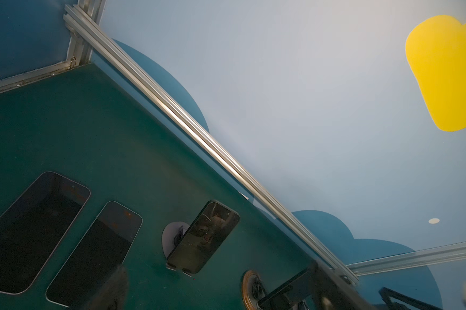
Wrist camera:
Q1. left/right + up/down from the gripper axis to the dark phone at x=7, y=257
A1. Left 25.3 centimeters / down 10.0 centimeters.

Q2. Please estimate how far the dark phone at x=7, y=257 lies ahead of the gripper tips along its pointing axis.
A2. 9.0 centimeters.

